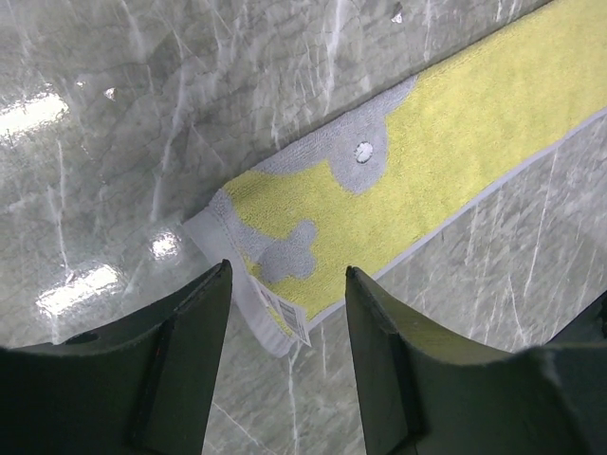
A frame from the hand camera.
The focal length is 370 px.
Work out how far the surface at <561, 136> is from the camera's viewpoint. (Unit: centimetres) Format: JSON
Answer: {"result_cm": 34.3}
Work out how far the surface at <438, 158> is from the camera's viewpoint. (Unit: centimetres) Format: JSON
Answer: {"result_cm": 27.7}
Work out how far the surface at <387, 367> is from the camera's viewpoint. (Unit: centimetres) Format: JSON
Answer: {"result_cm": 7.8}
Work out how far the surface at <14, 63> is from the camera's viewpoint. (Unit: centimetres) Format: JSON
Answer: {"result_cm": 15.9}
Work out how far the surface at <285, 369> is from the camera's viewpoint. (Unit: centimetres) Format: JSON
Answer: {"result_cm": 27.8}
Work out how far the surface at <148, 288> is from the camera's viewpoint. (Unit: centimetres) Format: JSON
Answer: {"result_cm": 21.3}
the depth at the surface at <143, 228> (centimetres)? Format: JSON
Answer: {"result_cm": 20.3}
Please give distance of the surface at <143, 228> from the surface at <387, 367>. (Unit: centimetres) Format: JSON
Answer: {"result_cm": 16.5}
